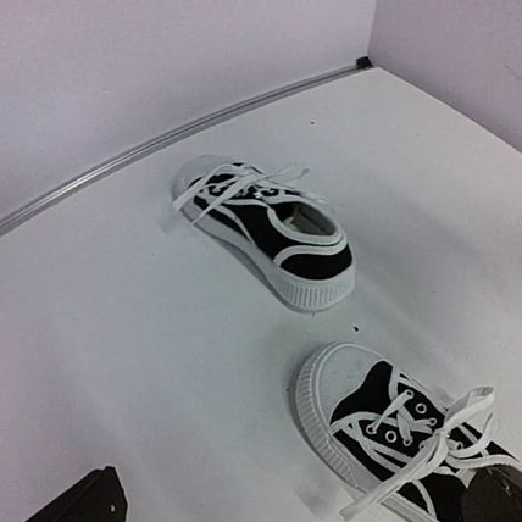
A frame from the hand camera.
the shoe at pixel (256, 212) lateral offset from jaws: 4.0 centimetres left
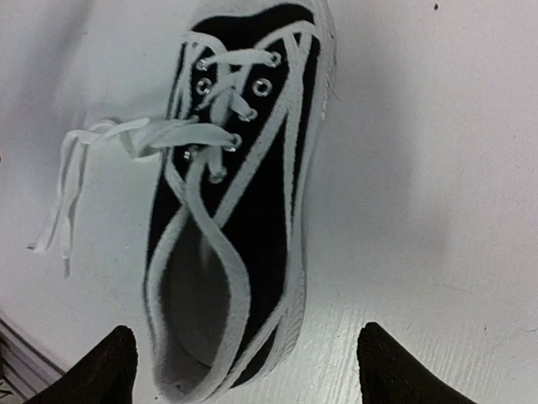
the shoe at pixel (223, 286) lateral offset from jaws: 1.1 centimetres left
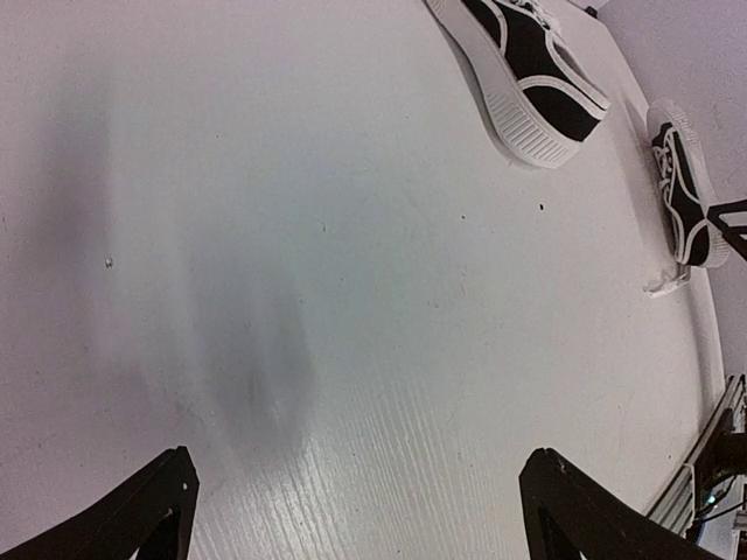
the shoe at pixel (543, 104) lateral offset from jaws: 12.7 centimetres right
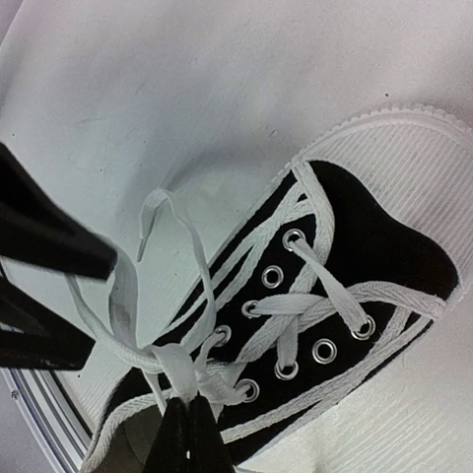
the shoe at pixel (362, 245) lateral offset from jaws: 5.7 centimetres right
